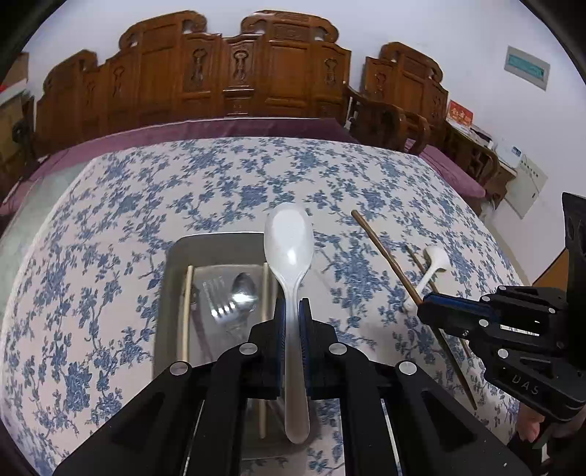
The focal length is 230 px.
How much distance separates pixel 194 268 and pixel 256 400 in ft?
0.54

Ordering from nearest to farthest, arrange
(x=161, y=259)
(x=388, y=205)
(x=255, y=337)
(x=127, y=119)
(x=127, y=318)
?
(x=255, y=337)
(x=127, y=318)
(x=161, y=259)
(x=388, y=205)
(x=127, y=119)

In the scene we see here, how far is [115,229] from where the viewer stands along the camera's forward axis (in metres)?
0.28

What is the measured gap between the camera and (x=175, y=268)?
0.22m

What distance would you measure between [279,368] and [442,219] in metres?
0.49

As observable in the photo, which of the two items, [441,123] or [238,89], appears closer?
[238,89]

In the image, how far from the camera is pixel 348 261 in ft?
0.98

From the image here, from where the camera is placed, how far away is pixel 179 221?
306 millimetres

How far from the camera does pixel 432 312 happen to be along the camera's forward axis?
0.411 feet

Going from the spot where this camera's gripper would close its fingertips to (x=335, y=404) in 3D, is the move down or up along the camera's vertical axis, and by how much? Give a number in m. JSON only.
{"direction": "down", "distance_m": 0.115}

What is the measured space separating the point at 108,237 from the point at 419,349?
461 millimetres

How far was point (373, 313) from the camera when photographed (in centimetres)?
25.0

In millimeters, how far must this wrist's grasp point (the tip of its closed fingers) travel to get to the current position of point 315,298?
129

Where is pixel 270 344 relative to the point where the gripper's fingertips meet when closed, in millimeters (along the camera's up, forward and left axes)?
(-4, -45, 9)

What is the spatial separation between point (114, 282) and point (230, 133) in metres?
0.79

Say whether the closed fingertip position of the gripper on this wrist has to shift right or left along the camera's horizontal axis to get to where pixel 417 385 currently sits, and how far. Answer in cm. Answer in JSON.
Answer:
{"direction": "right", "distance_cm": 4.2}

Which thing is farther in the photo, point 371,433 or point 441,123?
point 441,123

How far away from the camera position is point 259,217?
33.2 cm

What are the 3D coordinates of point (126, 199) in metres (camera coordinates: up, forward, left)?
(0.091, 0.323, 0.305)

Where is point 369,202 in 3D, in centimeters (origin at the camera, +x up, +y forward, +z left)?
(8.8, 40.1, -14.4)

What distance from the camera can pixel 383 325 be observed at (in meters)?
0.24

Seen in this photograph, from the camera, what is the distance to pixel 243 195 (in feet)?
1.19

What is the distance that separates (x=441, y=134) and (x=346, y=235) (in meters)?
1.53

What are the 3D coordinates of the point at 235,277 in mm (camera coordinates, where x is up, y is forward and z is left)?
(-33, 254, 66)

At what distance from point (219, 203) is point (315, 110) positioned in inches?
39.70

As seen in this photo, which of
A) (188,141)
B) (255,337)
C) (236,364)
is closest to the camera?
(236,364)

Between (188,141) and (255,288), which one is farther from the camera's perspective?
(188,141)
